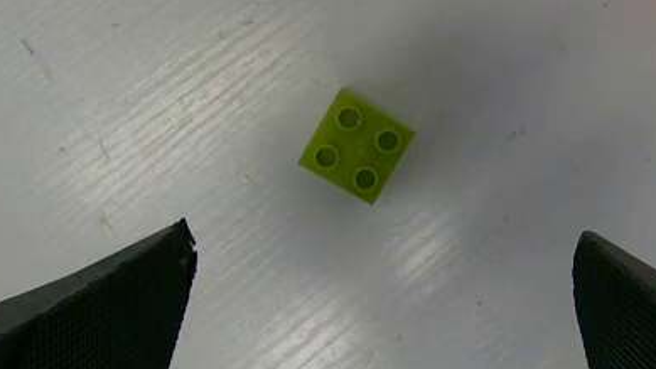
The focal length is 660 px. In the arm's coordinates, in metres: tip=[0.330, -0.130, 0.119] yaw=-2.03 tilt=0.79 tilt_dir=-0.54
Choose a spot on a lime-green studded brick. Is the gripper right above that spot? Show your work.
Lime-green studded brick: at (358, 145)
Going straight down, the gripper lands at: (371, 186)
Offset right in the image: about -0.005 m
Offset up in the image: about 0.014 m
Image right, in the arm's axes = (cos(yaw), sin(yaw)) = (cos(-2.03), sin(-2.03)) = (-0.443, -0.896)
Image up, in the arm's axes = (-sin(yaw), cos(yaw)) = (0.896, -0.443)
Move = offset right * image right + offset up * image up = -0.005 * (-0.443, -0.896) + 0.014 * (0.896, -0.443) = (0.015, -0.002) m
Target = tip + move = (0.330, -0.130) + (0.015, -0.002) = (0.345, -0.132) m
Length of the move = sqrt(0.015^2 + (-0.002)^2) = 0.015 m
Lined up (within 0.02 m)? 0.015 < 0.02, so yes
